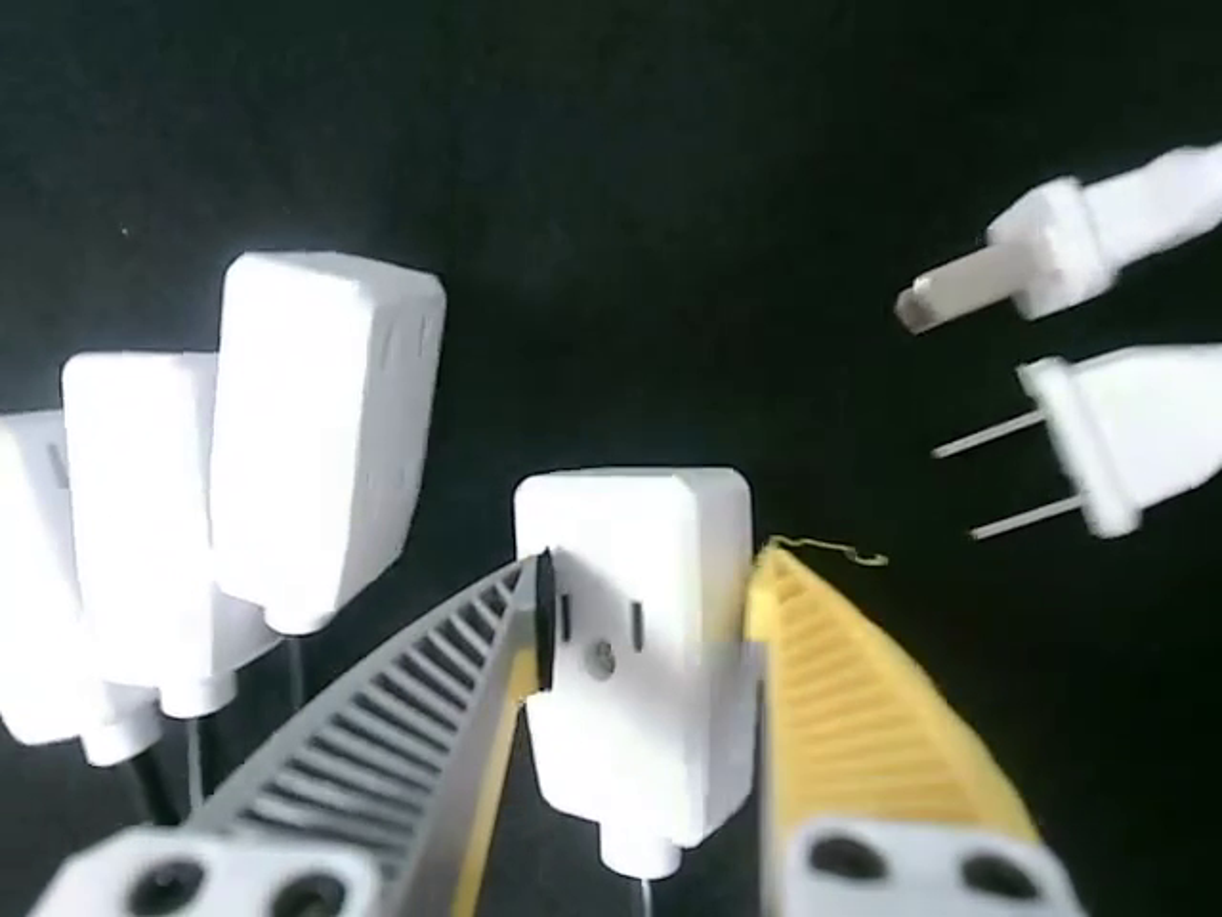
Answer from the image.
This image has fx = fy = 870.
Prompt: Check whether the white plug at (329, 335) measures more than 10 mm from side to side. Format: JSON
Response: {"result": true}

